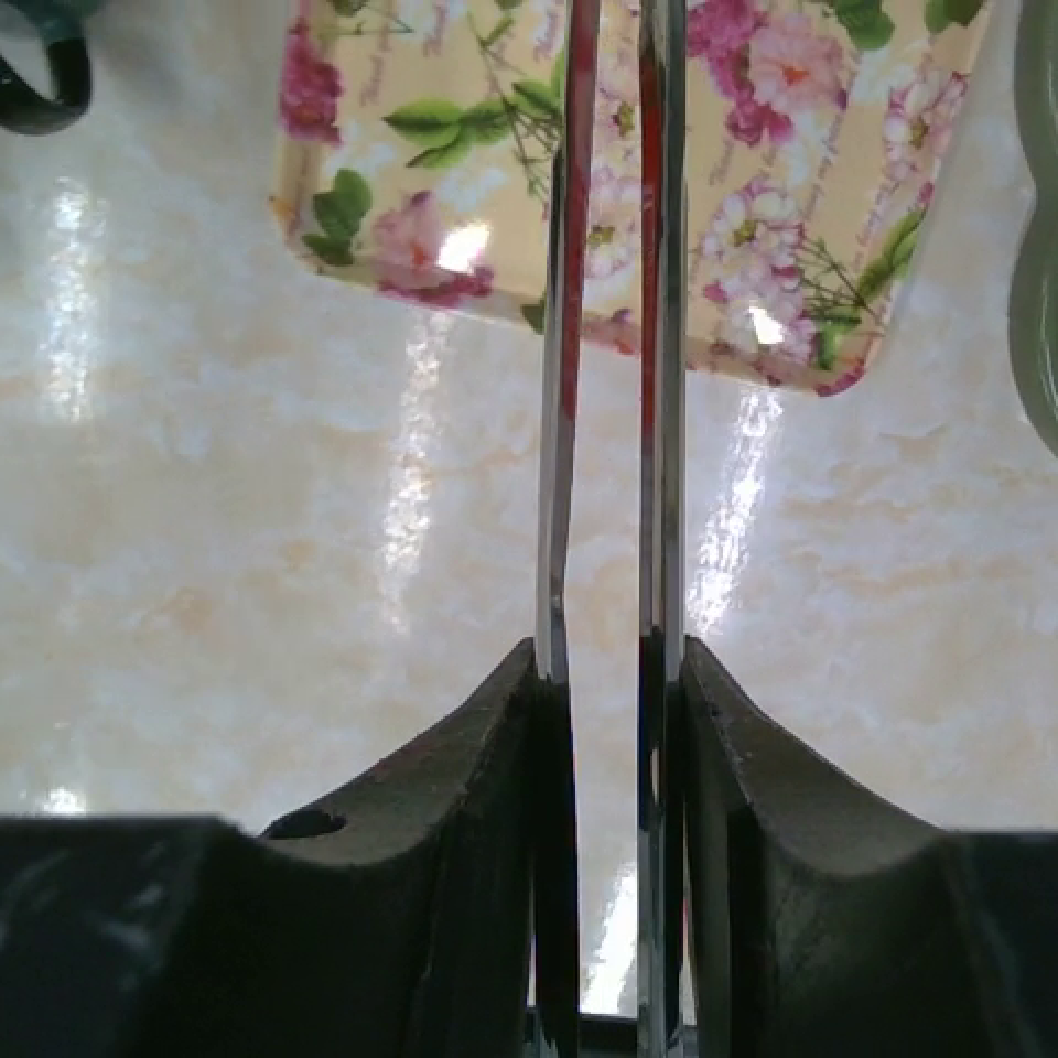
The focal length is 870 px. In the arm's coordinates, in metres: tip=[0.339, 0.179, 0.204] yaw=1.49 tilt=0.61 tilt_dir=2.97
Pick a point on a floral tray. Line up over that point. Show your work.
Floral tray: at (422, 104)
Spot straight below the gripper: (586, 460)
Offset right in the picture ≈ -0.055 m
Offset up in the picture ≈ 0.122 m
Picture right, in the arm's axes = (cos(yaw), sin(yaw)) = (cos(1.49), sin(1.49)) = (0.081, 0.997)
Picture up, in the arm's axes = (-sin(yaw), cos(yaw)) = (-0.997, 0.081)
Move = offset right * picture right + offset up * picture up = -0.055 * (0.081, 0.997) + 0.122 * (-0.997, 0.081) = (-0.126, -0.045) m
Target = tip + move = (0.339, 0.179) + (-0.126, -0.045) = (0.213, 0.134) m
Distance to move = sqrt((-0.126)^2 + (-0.045)^2) = 0.134 m
Lined up already (within 0.02 m)? 0.134 >= 0.02, so no
